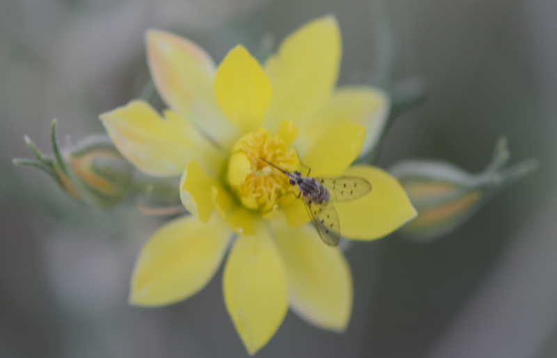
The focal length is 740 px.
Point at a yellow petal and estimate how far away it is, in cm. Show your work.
Position in the image: (255, 288)
Opposite edges: (256, 351), (257, 227)
Size in pixels = sqrt((257 - 256)**2 + (351 - 227)**2) = 124 px
Real size ~ 1.2 cm
Distance from the camera = focal length * real size / size in pixels = 740 * 1.2 / 124 = 7.2 cm
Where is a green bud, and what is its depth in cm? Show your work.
Position in the image: (452, 191)
Opposite edges: (399, 231), (534, 159)
Size in pixels = sqrt((534 - 399)**2 + (231 - 159)**2) = 153 px
Real size ~ 1.6 cm
Distance from the camera = focal length * real size / size in pixels = 740 * 1.6 / 153 = 7.7 cm
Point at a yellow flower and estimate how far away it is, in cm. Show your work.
Position in the image: (248, 184)
Opposite edges: (242, 47), (270, 337)
Size in pixels = sqrt((270 - 242)**2 + (337 - 47)**2) = 291 px
Real size ~ 2.9 cm
Distance from the camera = focal length * real size / size in pixels = 740 * 2.9 / 291 = 7.4 cm
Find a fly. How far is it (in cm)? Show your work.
Position in the image: (324, 198)
Opposite edges: (260, 157), (340, 223)
Size in pixels = sqrt((340 - 260)**2 + (223 - 157)**2) = 104 px
Real size ~ 1.0 cm
Distance from the camera = focal length * real size / size in pixels = 740 * 1.0 / 104 = 7.1 cm
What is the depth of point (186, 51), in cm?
7.5
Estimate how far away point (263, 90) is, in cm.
7.3
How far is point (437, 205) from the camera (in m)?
0.079
